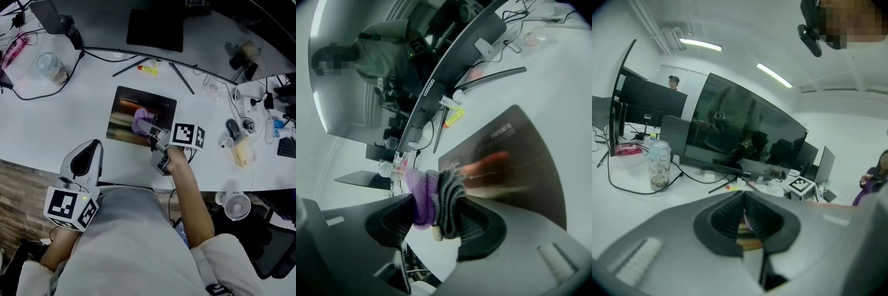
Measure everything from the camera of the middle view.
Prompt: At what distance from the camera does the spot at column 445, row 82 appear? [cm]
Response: 23.7 cm

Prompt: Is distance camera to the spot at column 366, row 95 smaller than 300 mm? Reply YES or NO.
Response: YES

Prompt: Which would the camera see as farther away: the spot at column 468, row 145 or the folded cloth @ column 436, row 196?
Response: the spot at column 468, row 145

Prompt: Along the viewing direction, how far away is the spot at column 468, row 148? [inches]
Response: 7.2 in

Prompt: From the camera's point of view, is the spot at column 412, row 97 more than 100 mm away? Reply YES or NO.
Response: YES

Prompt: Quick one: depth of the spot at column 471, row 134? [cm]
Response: 18.7 cm

